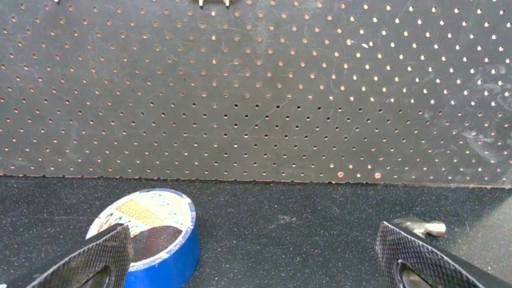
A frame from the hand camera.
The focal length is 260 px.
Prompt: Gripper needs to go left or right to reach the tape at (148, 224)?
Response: Left for the tape at (148, 224).

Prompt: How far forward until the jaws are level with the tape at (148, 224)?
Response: Approximately 0.131 metres.

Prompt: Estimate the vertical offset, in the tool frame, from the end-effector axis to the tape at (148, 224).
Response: It's 0.132 metres down.

